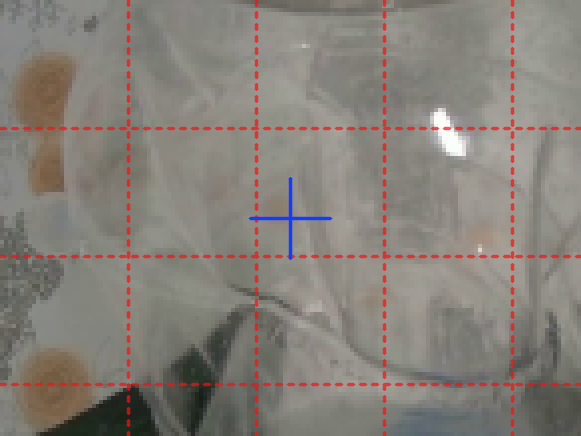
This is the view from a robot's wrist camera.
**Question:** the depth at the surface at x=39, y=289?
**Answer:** About 14.6 inches.

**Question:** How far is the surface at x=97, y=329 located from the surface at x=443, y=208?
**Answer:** Around 7.0 inches, point to point.

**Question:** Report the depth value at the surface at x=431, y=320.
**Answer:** That's 12.5 inches.

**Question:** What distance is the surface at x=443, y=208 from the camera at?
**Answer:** Roughly 12.4 inches from the viewpoint.

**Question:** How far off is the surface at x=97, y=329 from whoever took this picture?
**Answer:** Maybe 14.2 inches.

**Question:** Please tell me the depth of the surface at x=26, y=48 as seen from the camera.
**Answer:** Its depth is about 15.1 inches.

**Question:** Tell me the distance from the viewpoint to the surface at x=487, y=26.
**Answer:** The depth is 12.2 inches.

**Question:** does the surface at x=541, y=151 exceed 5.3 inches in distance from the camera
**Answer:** Yes.

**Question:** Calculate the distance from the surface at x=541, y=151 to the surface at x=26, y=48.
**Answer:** They're about 10.3 inches apart.

